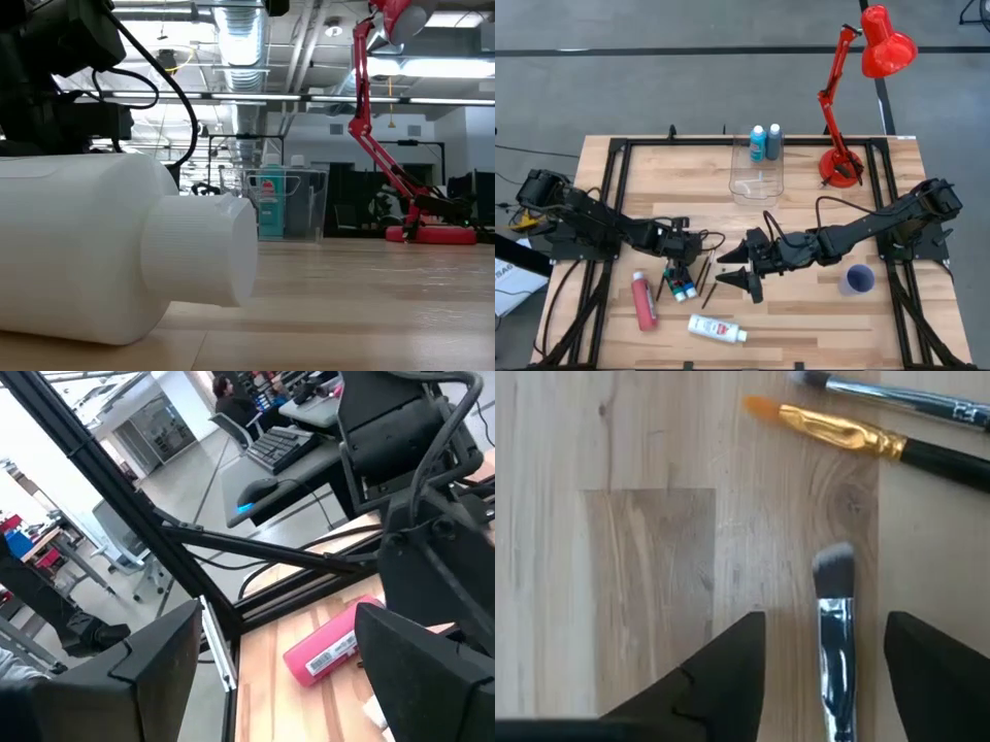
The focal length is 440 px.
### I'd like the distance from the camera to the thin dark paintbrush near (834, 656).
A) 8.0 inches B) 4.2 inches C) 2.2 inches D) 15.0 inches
B

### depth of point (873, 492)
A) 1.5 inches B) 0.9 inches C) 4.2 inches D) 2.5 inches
C

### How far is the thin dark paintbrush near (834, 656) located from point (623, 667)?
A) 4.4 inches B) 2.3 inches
B

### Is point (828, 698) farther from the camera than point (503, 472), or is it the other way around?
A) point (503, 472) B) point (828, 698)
A

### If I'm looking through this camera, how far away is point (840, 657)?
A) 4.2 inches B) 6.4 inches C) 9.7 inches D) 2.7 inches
A

